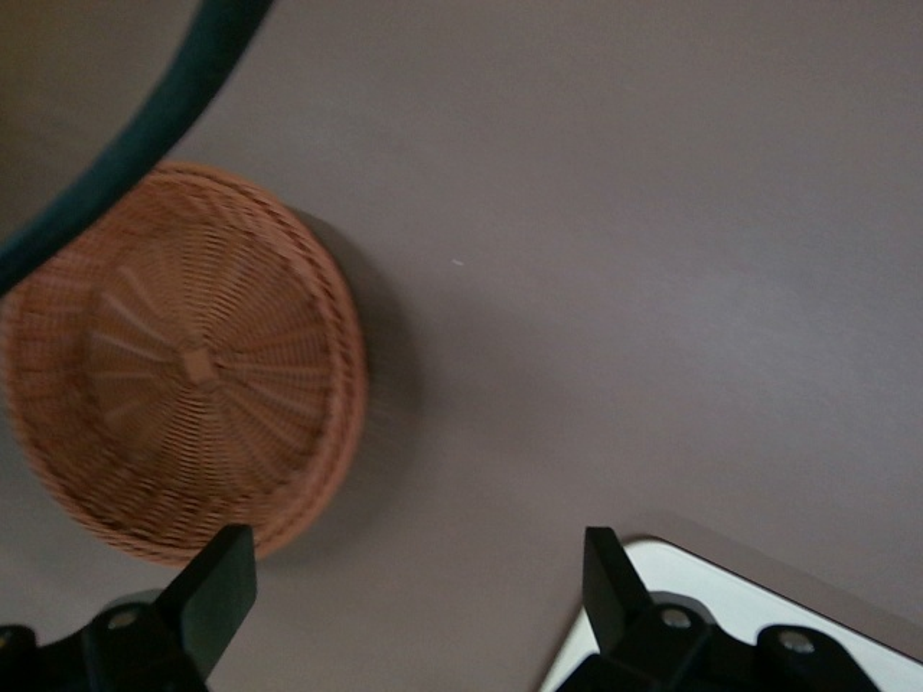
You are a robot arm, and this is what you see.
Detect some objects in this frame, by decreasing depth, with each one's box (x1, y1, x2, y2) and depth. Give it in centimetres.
brown wicker basket: [3, 163, 366, 565], 43.9 cm
white rectangular board: [539, 539, 923, 692], 39.4 cm

